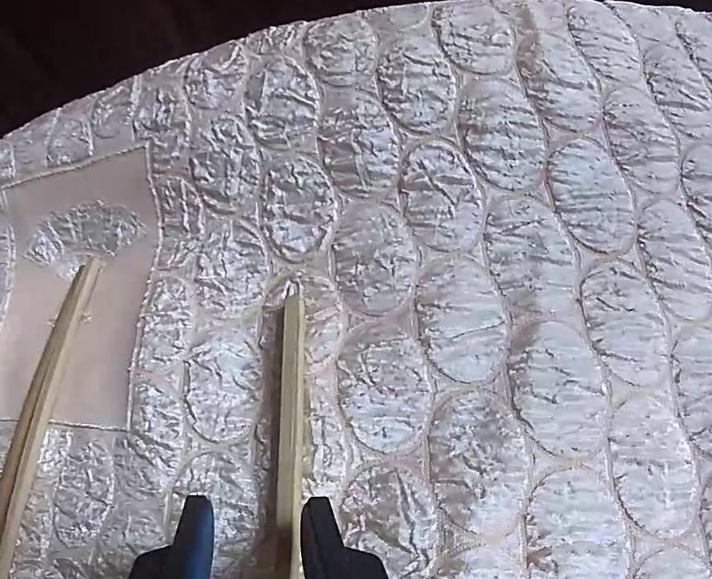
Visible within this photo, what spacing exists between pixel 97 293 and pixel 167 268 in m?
0.04

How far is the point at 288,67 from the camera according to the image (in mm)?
194

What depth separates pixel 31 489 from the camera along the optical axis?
15.4cm

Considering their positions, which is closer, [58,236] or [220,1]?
[58,236]

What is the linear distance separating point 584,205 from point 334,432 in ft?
0.39

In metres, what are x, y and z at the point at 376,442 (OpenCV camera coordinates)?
(0.007, 0.045, 0.144)

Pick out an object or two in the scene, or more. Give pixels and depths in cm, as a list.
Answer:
- single chopstick [291,457]: 14.5 cm

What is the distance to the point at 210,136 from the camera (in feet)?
0.65

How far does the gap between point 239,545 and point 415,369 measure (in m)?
0.08

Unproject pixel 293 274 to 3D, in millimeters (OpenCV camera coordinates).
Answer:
(-23, -5, 184)

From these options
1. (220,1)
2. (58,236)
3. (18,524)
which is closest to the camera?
(18,524)

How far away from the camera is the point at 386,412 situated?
149 mm

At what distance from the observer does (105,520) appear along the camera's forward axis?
5.58 inches

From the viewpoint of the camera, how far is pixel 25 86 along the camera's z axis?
27.44 inches

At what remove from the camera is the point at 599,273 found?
0.520ft

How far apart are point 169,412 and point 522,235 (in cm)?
13.9

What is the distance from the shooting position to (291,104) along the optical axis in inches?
7.59

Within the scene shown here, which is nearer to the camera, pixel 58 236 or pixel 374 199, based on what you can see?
pixel 374 199
